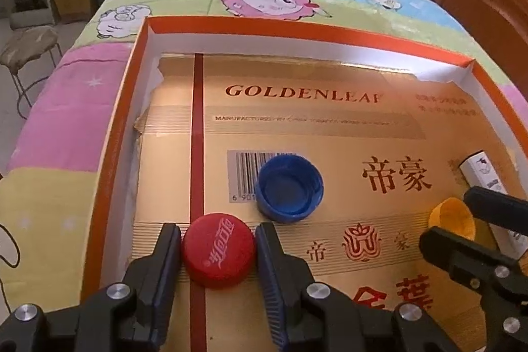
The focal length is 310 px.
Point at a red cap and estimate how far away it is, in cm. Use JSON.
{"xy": [218, 250], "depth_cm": 11.4}
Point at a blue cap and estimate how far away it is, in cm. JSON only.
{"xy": [290, 187], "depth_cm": 13.9}
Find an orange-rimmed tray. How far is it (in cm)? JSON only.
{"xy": [122, 122], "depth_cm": 14.6}
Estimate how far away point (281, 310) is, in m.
0.074
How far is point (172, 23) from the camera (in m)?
0.199
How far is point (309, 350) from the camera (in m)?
0.066
